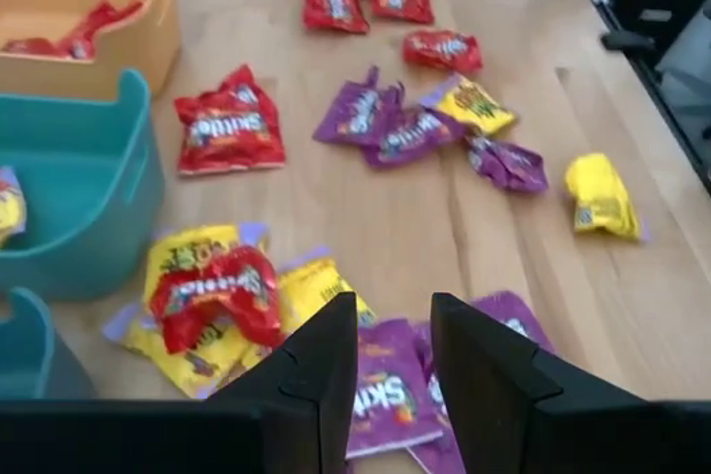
where's the purple candy packet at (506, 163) relative to the fingertips? xyz in centimetres, axes x forward, y left, z up
[23.7, -10.5, 7.7]

